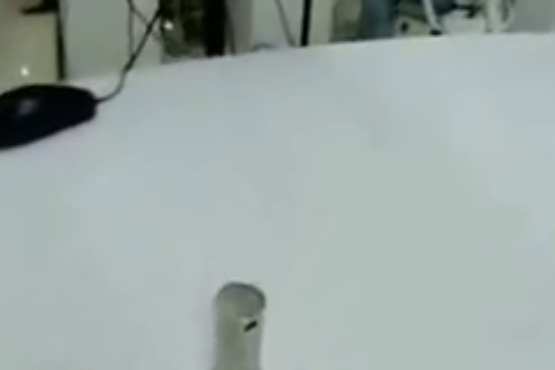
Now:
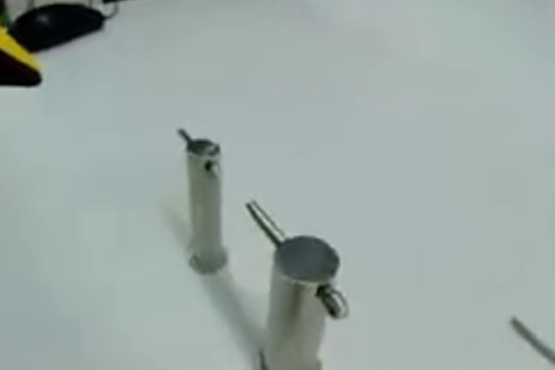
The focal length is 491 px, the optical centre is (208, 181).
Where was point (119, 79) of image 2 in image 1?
[83, 218]
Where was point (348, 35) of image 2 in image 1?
[393, 161]
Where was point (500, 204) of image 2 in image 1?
out of view
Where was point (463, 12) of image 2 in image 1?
[543, 116]
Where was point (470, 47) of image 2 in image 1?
[545, 184]
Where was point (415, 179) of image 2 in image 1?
out of view
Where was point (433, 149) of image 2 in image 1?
out of view
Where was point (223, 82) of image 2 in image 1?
[208, 243]
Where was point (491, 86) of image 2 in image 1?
out of view
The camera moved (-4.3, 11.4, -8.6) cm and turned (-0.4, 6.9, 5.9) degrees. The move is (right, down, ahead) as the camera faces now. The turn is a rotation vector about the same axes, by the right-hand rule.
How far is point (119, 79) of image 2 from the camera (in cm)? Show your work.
In image 1: (83, 218)
Lens distortion: small
Corrected for the turn = (83, 218) rotated by (0.4, -6.9, -5.9) degrees = (22, 232)
Shift in y = 232 - 79 = 153 px
Pixels from centre = 232 - 181 = 51 px
Depth = (focal length * move down - pixels from centre * move ahead) / shift = (491 * 11.4 - 51 * (-8.6)) / 153 = (5597.4 - (-438.6)) / 153 = 6036 / 153 = 39.5 cm
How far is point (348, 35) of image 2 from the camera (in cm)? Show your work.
In image 1: (393, 161)
Lens distortion: too large to triangulate
Depth ~ 46.0 cm
